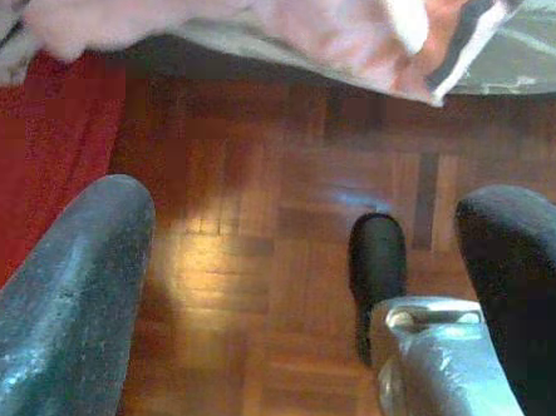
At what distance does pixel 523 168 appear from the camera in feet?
2.14

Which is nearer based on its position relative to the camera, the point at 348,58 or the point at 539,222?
the point at 539,222

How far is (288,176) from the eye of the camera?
67.4 centimetres

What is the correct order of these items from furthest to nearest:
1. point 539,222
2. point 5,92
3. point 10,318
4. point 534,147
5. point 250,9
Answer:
point 534,147 → point 5,92 → point 250,9 → point 539,222 → point 10,318

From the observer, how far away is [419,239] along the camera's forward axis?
0.67 m

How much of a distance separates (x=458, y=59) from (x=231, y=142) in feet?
1.50

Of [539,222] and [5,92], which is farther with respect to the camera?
[5,92]

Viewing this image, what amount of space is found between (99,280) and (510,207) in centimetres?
6.9

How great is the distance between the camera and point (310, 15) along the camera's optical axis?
0.26 meters

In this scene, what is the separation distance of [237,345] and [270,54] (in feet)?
1.42

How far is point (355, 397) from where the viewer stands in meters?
0.69

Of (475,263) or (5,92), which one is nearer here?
(475,263)

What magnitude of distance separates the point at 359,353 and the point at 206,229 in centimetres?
26.5

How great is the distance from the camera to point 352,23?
25.6 centimetres

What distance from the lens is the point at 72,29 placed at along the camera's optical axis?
0.934 feet

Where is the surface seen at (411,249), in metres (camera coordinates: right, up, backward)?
(0.175, -0.055, -0.668)

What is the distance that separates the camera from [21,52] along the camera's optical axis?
0.36 meters

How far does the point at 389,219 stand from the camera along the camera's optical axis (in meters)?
0.66

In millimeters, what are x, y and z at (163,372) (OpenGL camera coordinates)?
(-159, -229, -704)

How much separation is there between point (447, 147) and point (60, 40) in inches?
19.84

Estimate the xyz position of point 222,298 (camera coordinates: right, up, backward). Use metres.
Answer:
(-0.077, -0.124, -0.692)

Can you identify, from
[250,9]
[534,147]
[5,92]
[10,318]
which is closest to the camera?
[10,318]
